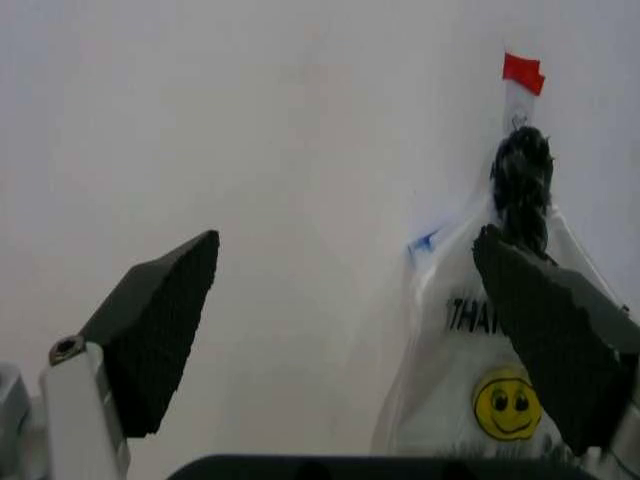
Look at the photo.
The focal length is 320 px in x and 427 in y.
distance from camera to pixel [65, 196]? I need it in cm.

37.2 cm.

distance pixel [48, 105] and pixel [294, 256]
I need it in cm.

30.6 cm.

What is the Euclidean distance between pixel [306, 291] and pixel [317, 180]? I need it in cm.

10.5 cm.

How far from the camera would you say pixel [48, 105] is? I need it in cm.

36.2 cm.

